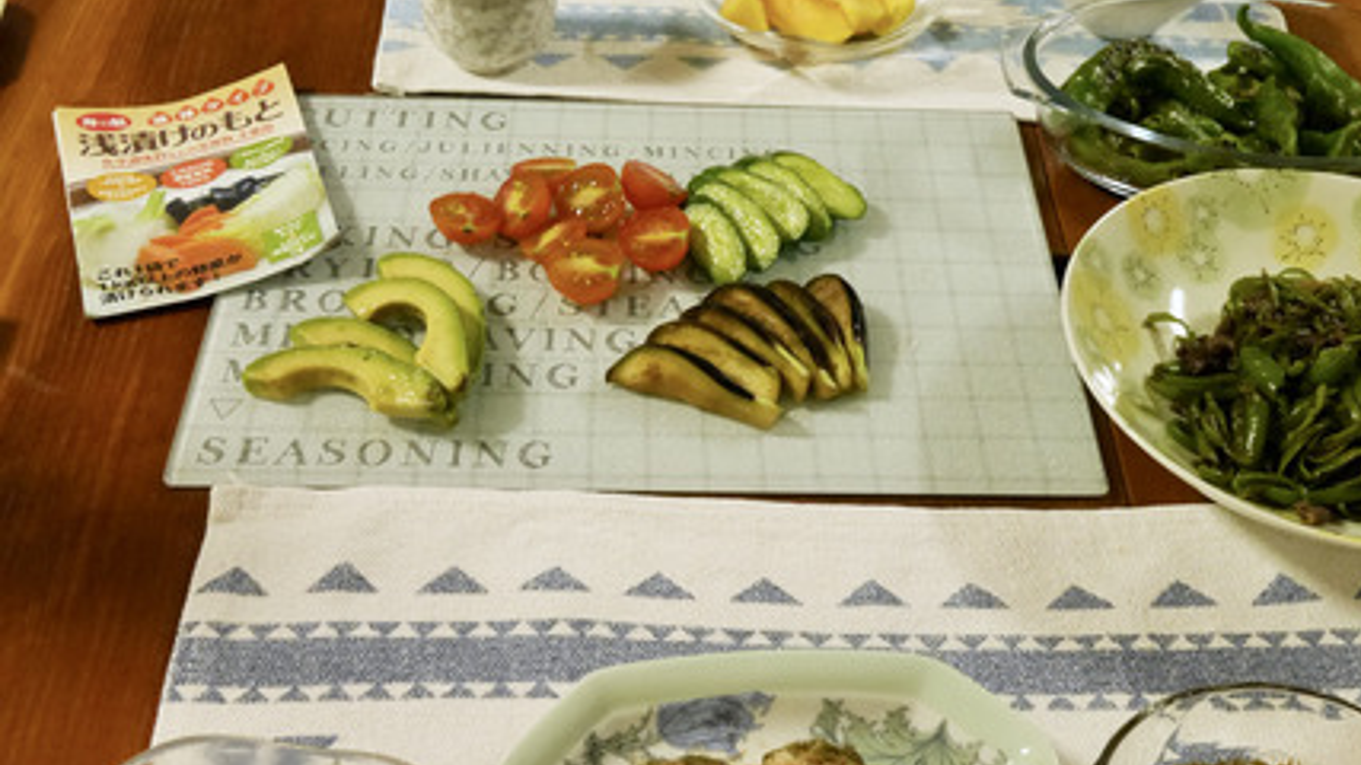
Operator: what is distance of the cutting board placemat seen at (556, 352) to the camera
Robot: About 96.6 centimeters.
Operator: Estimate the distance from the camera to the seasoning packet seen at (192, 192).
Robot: About 101.4 centimeters.
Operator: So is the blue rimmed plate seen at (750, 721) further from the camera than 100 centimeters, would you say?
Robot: Nope.
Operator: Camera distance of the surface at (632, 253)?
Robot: About 99.5 centimeters.
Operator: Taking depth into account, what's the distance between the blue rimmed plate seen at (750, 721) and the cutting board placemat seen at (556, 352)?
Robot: About 23.1 centimeters.
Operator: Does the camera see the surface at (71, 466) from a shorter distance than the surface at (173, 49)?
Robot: Yep.
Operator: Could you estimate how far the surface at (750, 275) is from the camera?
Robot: About 101.2 centimeters.
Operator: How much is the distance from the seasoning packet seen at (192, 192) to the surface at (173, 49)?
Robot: About 13.6 centimeters.
